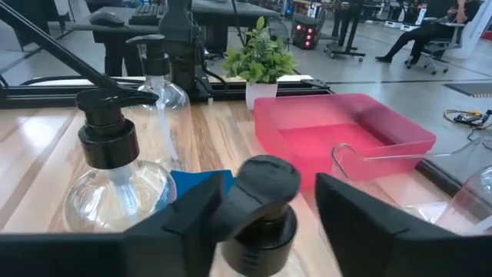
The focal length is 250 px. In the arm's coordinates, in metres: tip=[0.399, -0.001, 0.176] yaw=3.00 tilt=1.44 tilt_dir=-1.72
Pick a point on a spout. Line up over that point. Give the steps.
Spout: at (234, 208)
Where the gripper would land: below the picture
Gap right in the picture ≈ -0.015 m
Gap up in the picture ≈ -0.029 m, ignoring height (the point only appears above the landing spot because of the viewpoint)
Picture right, in the arm's axes = (cos(yaw), sin(yaw)) = (cos(3.00), sin(3.00)) = (-0.990, 0.141)
Picture up, in the arm's axes = (-sin(yaw), cos(yaw)) = (-0.141, -0.990)
Move = gap right * picture right + gap up * picture up = -0.015 * (-0.990, 0.141) + (-0.029) * (-0.141, -0.990) = (0.019, 0.027) m
Goal = tip + move = (0.399, -0.001) + (0.019, 0.027) = (0.418, 0.026) m
Distance to move = sqrt(0.019^2 + 0.027^2) = 0.033 m
Lined up before moving (within 0.02 m)? 0.033 >= 0.02, so no
